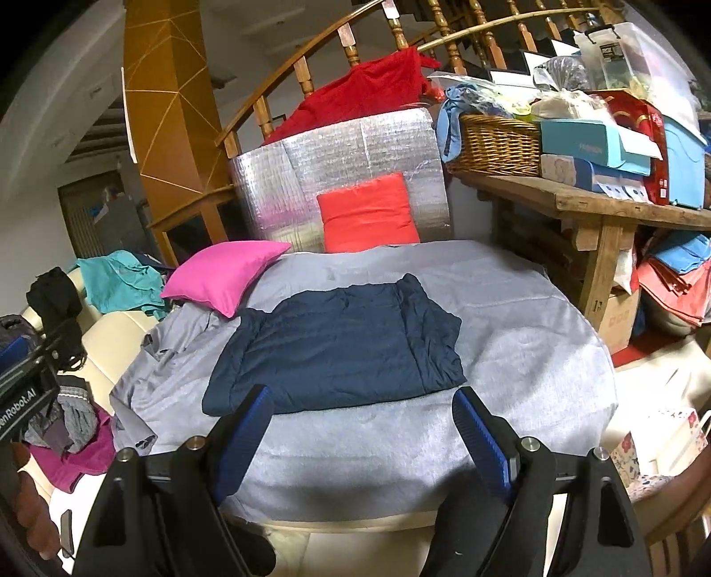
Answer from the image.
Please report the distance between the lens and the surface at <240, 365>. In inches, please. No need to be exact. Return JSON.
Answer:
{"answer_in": 19}
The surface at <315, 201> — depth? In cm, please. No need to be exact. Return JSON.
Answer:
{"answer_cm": 124}
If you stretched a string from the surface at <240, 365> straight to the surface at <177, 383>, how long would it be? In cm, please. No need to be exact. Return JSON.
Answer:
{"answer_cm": 28}
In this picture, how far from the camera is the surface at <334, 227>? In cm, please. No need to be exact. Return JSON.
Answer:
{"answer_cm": 115}
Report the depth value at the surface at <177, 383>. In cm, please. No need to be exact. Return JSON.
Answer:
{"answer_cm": 59}
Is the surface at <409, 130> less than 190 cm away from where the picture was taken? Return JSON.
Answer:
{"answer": true}
